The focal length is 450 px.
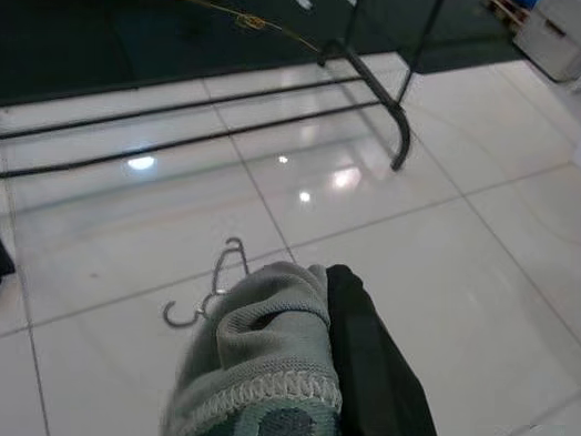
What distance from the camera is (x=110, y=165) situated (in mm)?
1059

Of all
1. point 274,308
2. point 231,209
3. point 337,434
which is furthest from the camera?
point 231,209

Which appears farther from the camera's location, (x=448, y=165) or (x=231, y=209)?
(x=448, y=165)

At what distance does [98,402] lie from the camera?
767mm

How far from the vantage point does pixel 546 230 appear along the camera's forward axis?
121.4 centimetres

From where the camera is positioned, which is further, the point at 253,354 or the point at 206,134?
the point at 206,134

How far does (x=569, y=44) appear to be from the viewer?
5.229ft

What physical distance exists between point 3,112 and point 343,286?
4.159ft

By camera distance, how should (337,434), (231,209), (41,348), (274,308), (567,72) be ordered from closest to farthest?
(337,434)
(274,308)
(41,348)
(231,209)
(567,72)

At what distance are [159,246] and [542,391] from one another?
87.7cm

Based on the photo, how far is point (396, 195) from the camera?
1.178 meters

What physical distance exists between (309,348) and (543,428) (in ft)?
3.467

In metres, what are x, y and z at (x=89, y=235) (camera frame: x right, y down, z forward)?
(-0.427, 0.037, 0.942)

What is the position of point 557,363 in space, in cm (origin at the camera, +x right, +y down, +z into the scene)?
(59.6, 32.5, 98.9)

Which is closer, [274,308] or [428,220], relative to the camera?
[274,308]

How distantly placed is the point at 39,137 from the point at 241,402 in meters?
1.193

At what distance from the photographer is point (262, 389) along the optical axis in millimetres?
65

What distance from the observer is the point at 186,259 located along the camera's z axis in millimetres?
954

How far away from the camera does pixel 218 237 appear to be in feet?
3.274

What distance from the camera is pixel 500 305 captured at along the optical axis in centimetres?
104.6

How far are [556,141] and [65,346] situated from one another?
150.8 centimetres

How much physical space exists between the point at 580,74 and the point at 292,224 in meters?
1.348

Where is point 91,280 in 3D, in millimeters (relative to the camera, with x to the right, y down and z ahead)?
(-399, 124, 888)
